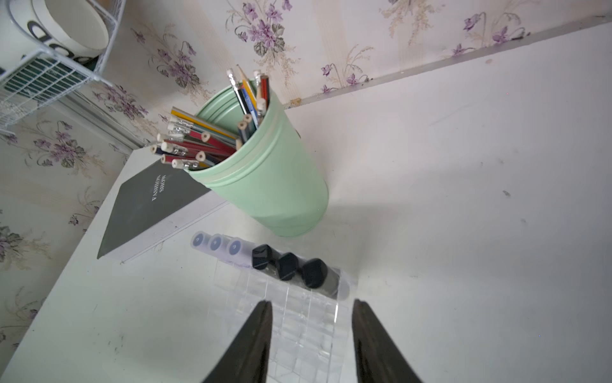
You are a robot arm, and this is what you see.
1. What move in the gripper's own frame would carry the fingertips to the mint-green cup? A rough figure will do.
Left: 4 centimeters / up: 1 centimeter / forward: 12 centimeters.
